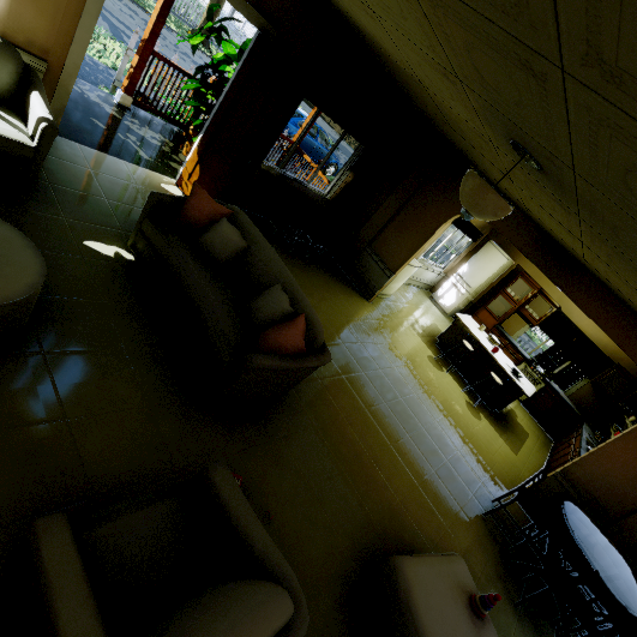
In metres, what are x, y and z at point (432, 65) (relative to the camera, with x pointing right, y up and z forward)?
(0.84, 1.84, 2.88)

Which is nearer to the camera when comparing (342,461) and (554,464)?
(342,461)

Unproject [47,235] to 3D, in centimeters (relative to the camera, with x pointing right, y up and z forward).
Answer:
(-218, 66, 325)

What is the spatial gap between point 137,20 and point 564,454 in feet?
59.6

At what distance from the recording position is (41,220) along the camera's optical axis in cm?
334

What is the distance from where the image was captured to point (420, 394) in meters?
5.80

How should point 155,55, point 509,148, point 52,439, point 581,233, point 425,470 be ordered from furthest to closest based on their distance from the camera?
point 155,55
point 425,470
point 581,233
point 509,148
point 52,439

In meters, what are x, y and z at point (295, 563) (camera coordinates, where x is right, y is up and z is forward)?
(-0.15, -1.66, 2.52)

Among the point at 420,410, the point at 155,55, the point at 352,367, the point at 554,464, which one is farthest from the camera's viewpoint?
the point at 554,464

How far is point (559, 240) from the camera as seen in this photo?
4.99m

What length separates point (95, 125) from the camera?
5165 mm

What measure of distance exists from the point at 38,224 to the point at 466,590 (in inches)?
175

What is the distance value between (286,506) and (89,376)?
5.37ft

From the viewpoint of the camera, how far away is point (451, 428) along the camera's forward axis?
18.5 feet

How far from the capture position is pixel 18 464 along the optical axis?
1.98m

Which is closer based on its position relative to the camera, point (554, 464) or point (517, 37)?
point (517, 37)

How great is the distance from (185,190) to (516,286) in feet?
28.1

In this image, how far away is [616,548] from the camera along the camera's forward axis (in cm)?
428

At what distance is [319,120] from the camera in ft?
113

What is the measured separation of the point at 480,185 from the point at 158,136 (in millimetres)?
5419

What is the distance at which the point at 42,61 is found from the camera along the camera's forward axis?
380 cm

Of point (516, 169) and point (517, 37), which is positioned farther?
point (516, 169)

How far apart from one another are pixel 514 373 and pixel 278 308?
587cm
